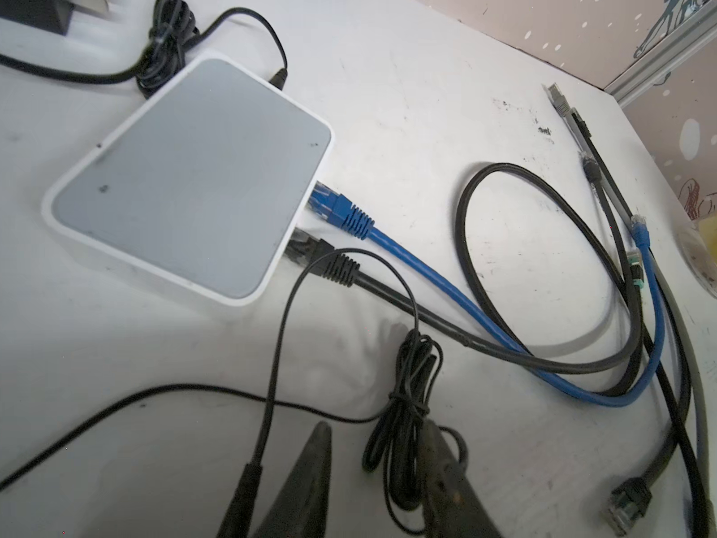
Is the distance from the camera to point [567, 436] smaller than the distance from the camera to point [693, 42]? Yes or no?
Yes
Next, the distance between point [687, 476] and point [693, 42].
66.2 centimeters
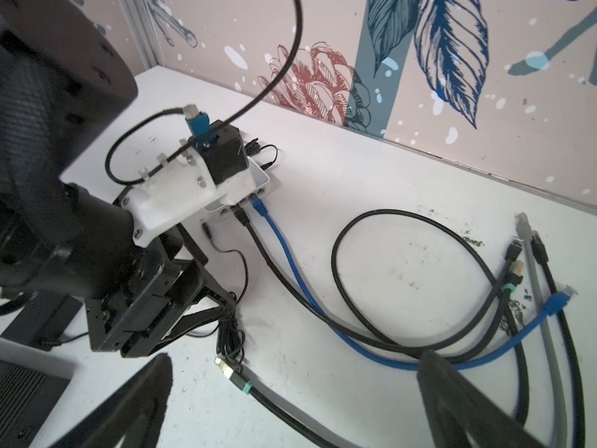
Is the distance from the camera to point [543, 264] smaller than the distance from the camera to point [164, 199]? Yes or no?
No
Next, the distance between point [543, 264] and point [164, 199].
42.7 centimeters
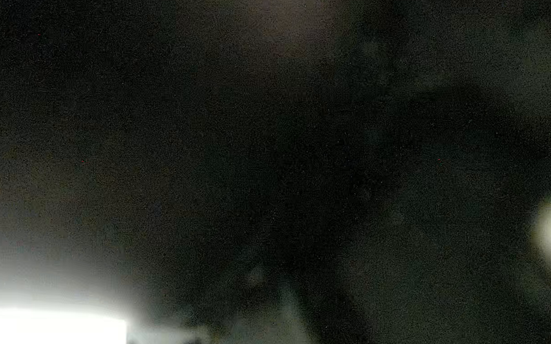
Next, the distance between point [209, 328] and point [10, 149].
3.2 centimeters
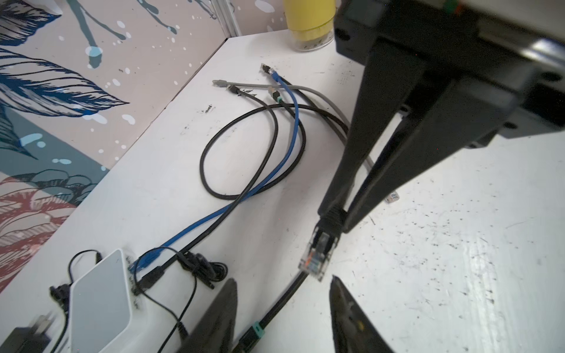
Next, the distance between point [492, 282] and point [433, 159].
17.3 centimeters
